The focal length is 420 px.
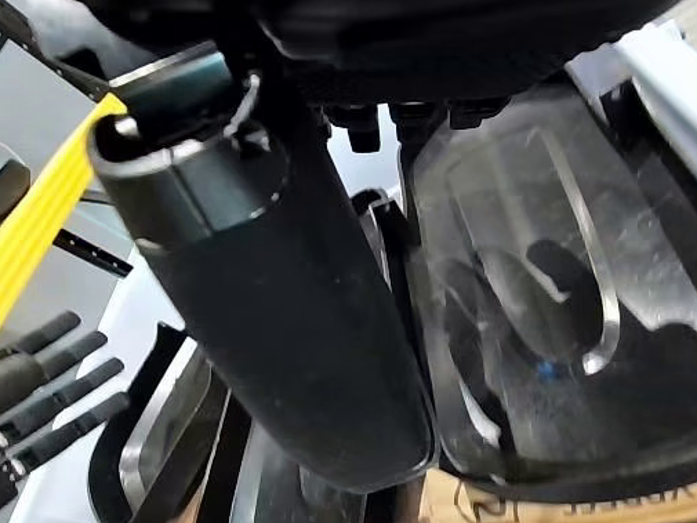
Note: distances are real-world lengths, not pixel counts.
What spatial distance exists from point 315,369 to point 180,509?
323mm

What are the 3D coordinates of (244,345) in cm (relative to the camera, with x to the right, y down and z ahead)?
(-1.7, 1.3, 6.9)

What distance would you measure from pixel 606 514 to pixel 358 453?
0.380 ft

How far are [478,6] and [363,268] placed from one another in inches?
1.66

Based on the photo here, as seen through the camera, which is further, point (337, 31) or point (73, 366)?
point (73, 366)

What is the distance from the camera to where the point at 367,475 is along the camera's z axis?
3.78 inches

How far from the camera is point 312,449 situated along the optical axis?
8.8 cm

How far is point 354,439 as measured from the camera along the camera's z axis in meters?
0.088

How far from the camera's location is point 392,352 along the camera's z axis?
8.2cm

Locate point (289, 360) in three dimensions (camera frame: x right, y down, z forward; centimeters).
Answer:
(-1.0, 1.7, 7.1)

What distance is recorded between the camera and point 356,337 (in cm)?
7.4

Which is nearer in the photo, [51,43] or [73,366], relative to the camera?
[51,43]

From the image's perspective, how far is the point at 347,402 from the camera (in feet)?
0.263

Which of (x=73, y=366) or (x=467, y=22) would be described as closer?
(x=467, y=22)

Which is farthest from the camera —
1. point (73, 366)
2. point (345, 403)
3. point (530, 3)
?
point (73, 366)

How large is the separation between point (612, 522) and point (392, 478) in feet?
0.343

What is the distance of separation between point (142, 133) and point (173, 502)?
0.350 metres

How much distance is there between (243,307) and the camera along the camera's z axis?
6.4 cm

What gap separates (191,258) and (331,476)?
0.208 feet

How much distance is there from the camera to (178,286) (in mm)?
63

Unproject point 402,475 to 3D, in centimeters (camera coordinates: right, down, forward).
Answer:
(1.3, 5.1, 10.1)

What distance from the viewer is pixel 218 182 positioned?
5.3 centimetres

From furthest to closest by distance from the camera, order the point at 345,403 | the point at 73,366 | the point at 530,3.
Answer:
the point at 73,366 → the point at 345,403 → the point at 530,3
